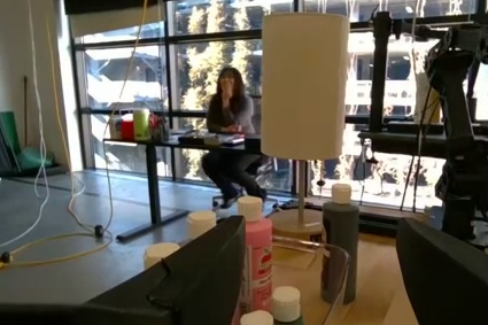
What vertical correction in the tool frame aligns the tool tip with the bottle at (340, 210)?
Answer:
Move the gripper 16.2 centimetres down.
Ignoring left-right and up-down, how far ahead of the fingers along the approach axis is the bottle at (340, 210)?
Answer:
Close to 34.0 centimetres.
